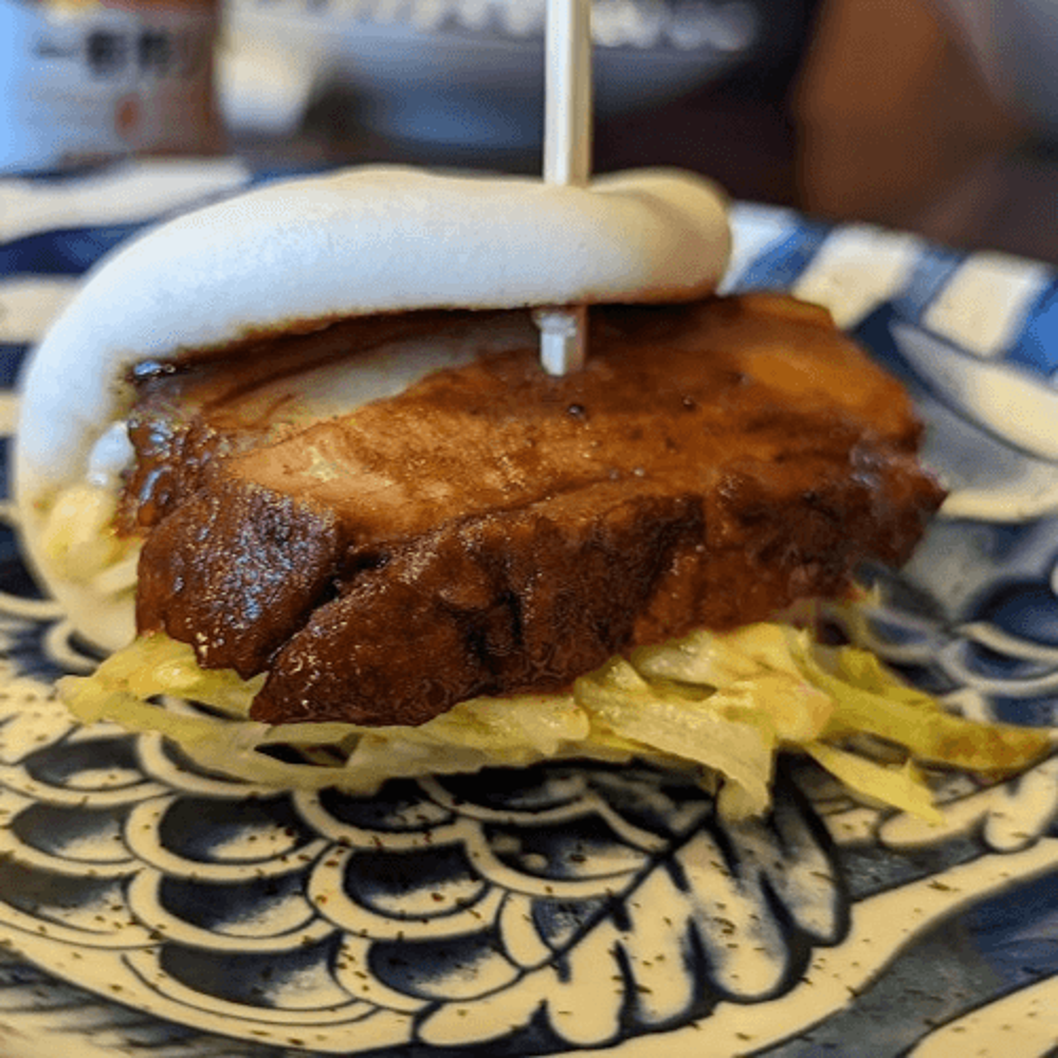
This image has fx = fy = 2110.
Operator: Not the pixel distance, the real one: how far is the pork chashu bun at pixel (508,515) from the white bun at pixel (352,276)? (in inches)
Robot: 1.3
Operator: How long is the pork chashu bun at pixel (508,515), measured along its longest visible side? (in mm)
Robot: 99
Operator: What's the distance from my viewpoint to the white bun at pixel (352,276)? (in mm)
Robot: 230
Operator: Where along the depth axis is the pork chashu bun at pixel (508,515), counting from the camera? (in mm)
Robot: 223
